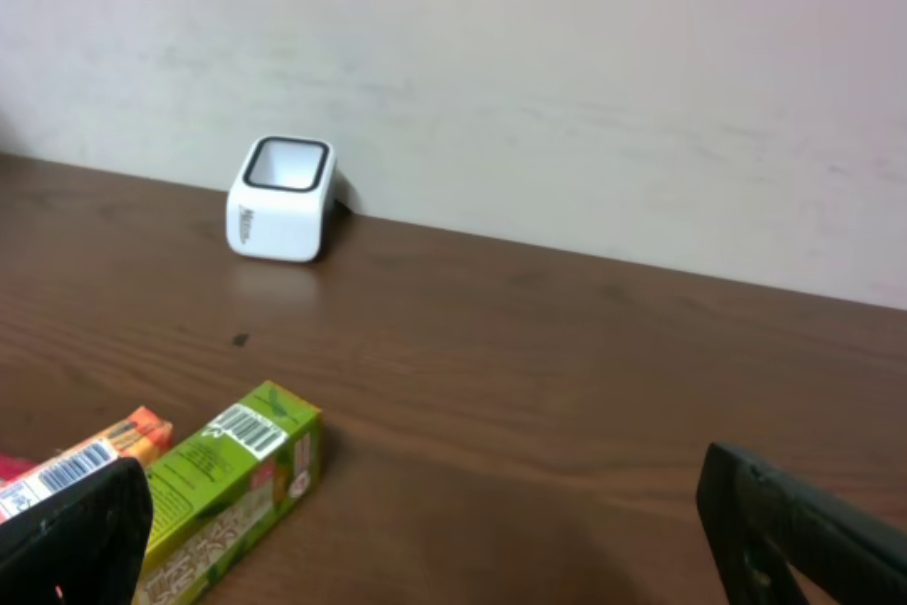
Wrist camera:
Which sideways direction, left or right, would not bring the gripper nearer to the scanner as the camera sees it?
Right
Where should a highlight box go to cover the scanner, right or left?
Left
